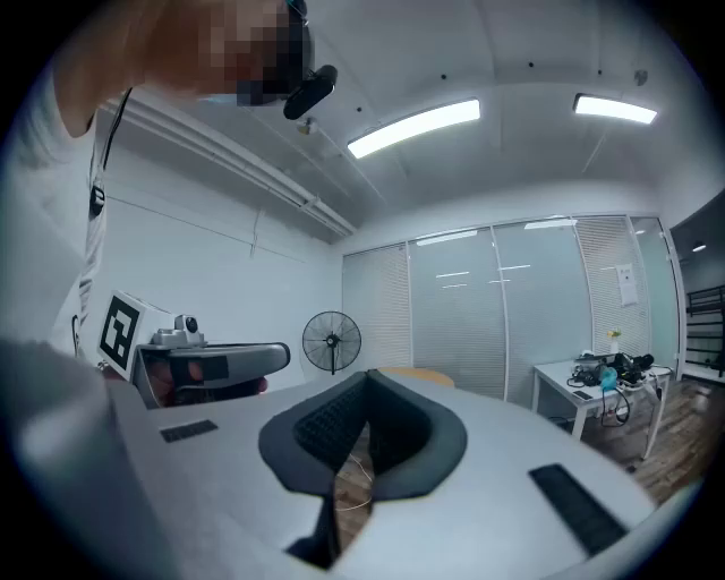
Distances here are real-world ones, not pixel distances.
The straight-line distance between the point at [228, 314] and the point at [303, 375] is 4.0ft.
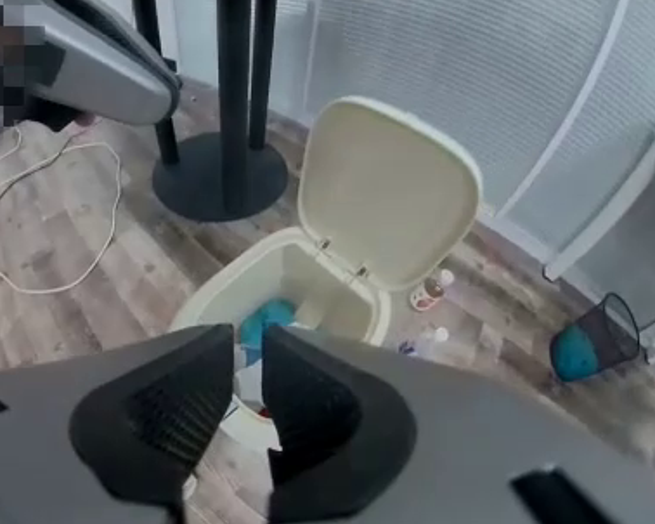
The straight-line distance between the point at [23, 170] and the point at [456, 294] is 6.0ft.
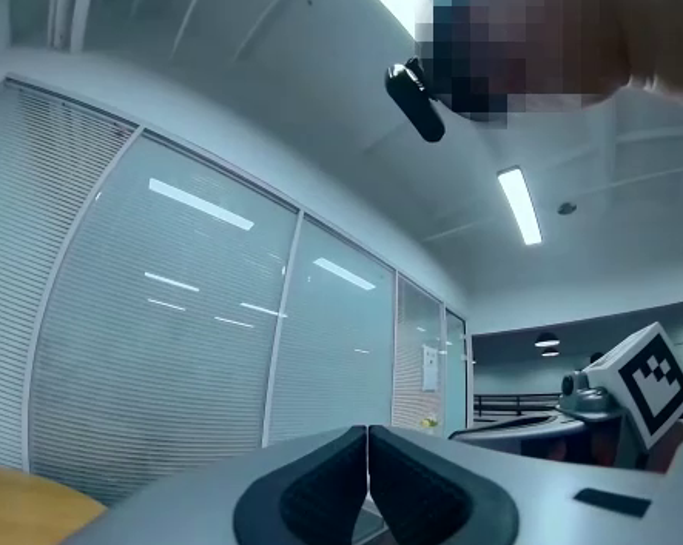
The straight-line distance between the point at [352, 134] and the point at [168, 291] is 7.3ft.
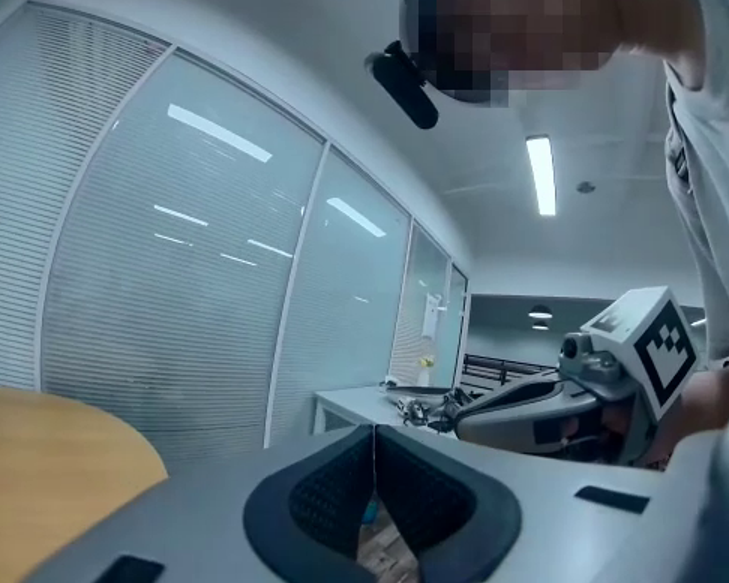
The straight-line distance between the point at [584, 285] and the point at [408, 343] is 9.9ft.
